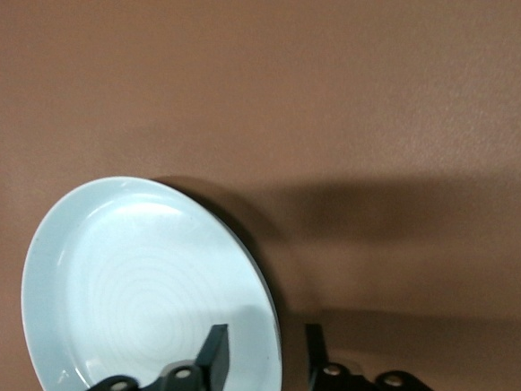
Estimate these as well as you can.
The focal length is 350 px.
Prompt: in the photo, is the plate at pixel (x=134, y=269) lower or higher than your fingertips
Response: higher

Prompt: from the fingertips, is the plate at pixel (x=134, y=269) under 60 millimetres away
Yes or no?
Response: no

